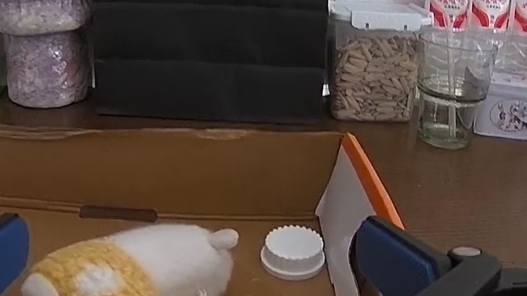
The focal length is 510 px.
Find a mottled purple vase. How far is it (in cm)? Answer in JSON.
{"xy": [48, 66], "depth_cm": 58.2}
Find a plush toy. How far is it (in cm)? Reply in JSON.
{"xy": [119, 293], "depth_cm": 21.1}
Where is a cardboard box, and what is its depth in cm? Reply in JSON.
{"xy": [74, 183], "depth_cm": 36.6}
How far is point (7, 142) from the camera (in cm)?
35.9
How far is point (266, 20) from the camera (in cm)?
51.8
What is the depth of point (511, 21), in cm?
54.0
